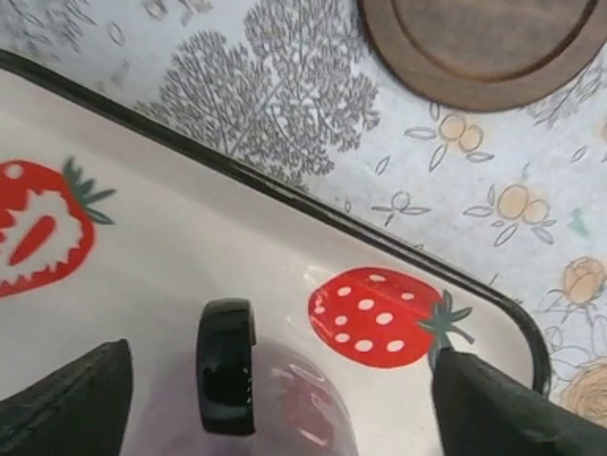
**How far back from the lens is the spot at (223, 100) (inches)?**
9.5 in

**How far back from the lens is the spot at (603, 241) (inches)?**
10.2 in

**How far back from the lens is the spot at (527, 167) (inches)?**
9.9 in

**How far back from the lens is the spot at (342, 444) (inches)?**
8.7 in

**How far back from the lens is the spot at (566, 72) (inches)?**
9.3 in

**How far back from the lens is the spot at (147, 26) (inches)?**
9.1 in

